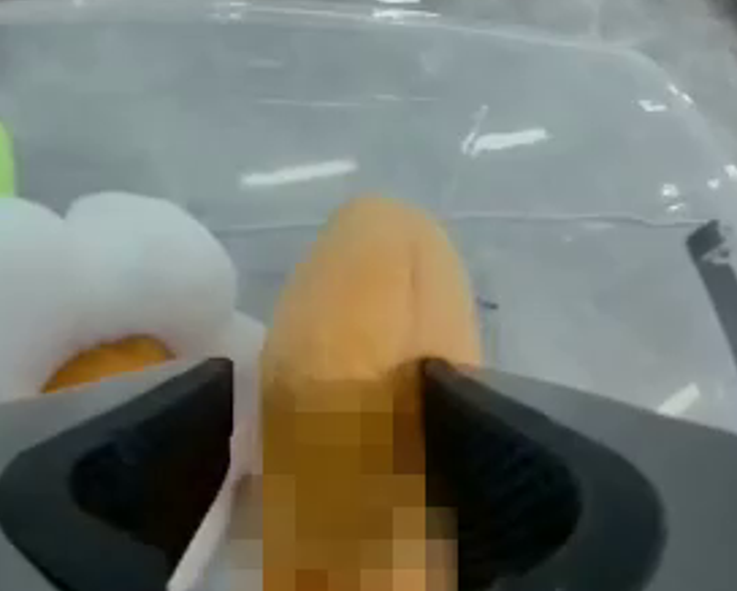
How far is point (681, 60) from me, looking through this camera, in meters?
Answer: 0.859
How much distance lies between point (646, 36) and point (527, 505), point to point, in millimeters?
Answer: 1299
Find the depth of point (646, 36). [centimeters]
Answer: 87.1
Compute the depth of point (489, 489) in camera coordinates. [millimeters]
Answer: 94
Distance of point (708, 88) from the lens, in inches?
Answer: 32.6
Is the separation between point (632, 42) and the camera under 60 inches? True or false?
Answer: true
